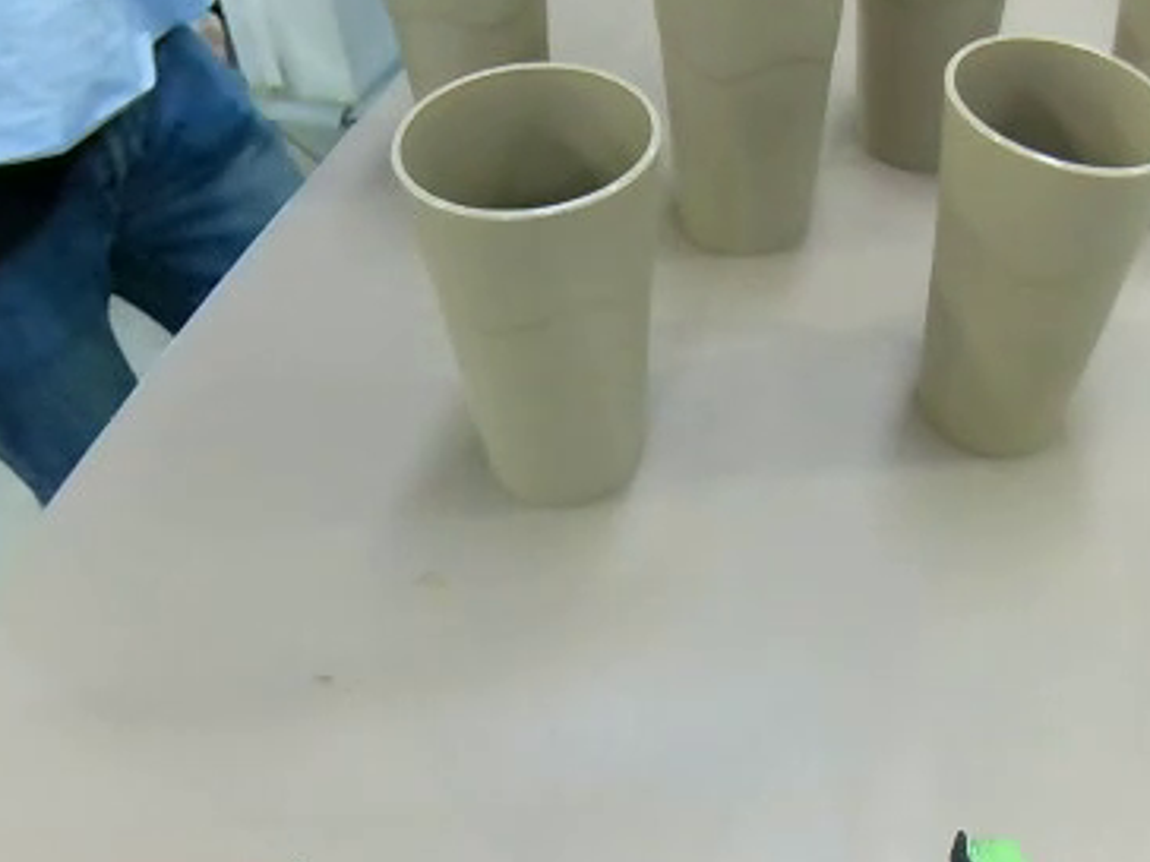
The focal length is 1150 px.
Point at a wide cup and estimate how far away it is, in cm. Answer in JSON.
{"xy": [526, 162], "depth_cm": 41.1}
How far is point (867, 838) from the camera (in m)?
0.370
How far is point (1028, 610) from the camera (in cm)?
41.2
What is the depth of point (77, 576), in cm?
47.6
